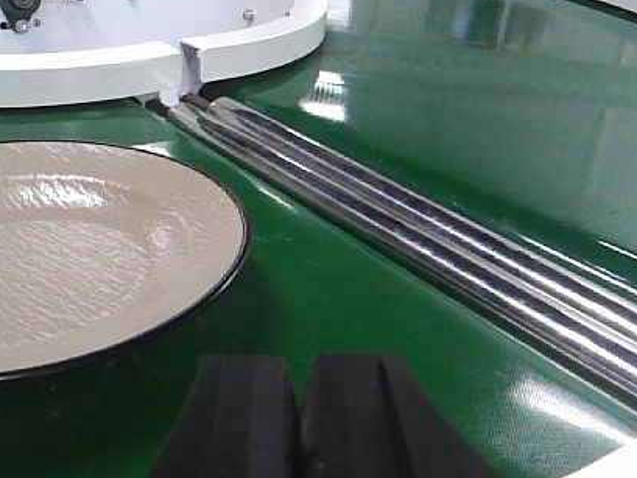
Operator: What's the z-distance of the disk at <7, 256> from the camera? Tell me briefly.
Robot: The disk at <7, 256> has a depth from the camera of 38.3 cm.
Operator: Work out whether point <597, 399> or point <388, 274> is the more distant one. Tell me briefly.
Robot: Of point <597, 399> and point <388, 274>, the one farther from the camera is point <388, 274>.
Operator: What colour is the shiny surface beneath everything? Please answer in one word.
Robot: Green
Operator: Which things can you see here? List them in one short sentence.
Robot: I can see a plate, shiny metal strips, a white curved structure and dark gripper fingers.
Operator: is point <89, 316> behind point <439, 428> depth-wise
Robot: Yes
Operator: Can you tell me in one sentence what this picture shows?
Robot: A cream plate with a dark rim sits on a shiny green surface beside shiny metal strips, with a white curved structure behind it and dark gripper fingers at the bottom edge.
